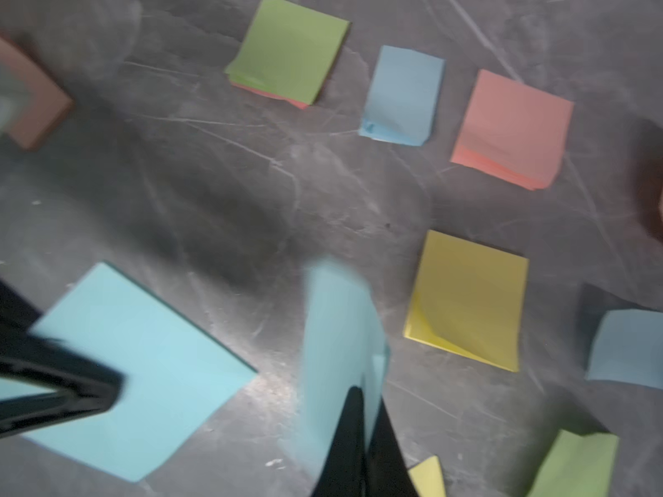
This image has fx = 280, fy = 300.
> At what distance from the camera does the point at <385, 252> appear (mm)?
Roughly 214 millimeters.
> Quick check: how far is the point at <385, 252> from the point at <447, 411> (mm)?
Around 118 millimeters.
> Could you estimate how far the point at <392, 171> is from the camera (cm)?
Looks like 22 centimeters.
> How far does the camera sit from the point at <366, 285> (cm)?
Depth: 21 centimeters.
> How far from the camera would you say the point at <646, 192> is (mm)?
I'd estimate 190 millimeters.
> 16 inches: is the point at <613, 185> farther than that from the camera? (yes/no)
No
